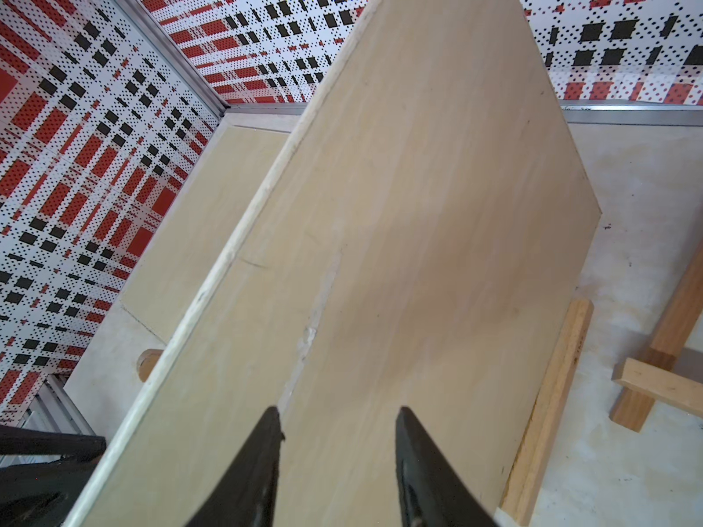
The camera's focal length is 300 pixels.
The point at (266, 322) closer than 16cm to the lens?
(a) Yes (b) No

a

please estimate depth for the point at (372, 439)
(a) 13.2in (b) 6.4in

b

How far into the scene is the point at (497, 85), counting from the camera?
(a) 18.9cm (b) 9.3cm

a

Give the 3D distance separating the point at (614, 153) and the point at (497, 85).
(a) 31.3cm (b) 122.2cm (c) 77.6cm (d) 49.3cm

a

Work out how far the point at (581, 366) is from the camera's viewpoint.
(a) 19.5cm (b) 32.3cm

b

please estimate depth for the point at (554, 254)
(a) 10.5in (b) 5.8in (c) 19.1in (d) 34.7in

a

